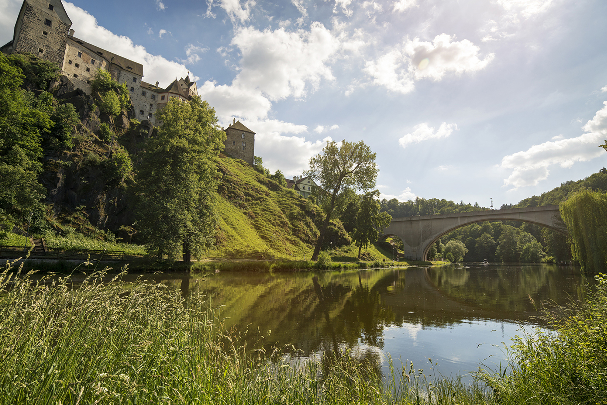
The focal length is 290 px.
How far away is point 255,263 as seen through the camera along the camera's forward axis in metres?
29.1

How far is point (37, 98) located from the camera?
36312mm

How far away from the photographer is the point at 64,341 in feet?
8.54

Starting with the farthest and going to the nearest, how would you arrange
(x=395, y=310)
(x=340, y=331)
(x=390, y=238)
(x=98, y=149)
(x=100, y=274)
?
(x=390, y=238) → (x=98, y=149) → (x=395, y=310) → (x=340, y=331) → (x=100, y=274)

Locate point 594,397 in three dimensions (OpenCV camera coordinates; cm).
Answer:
(339, 228, 341)

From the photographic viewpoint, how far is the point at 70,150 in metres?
34.4

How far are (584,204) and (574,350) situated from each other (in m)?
30.9

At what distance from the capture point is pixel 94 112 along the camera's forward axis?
135 ft

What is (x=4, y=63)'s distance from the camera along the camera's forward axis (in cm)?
3153

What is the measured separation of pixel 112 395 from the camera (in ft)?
5.85

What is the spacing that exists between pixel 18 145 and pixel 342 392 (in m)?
36.3

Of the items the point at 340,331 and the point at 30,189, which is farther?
the point at 30,189

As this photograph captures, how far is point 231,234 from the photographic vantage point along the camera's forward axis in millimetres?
38552

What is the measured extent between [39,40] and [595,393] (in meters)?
68.6

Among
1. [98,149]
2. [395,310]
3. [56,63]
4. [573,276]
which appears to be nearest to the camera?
[395,310]

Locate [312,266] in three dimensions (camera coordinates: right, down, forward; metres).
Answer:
(0.99, 7.39, 33.28)

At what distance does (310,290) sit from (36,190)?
2401 cm

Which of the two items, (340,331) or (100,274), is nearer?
(100,274)

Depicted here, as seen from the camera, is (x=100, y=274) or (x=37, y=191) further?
(x=37, y=191)

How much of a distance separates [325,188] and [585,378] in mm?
31812

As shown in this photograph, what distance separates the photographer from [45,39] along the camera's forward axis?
4632cm

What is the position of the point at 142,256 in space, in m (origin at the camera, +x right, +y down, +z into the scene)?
(-14.70, 4.89, 25.83)

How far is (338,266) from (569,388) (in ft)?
107
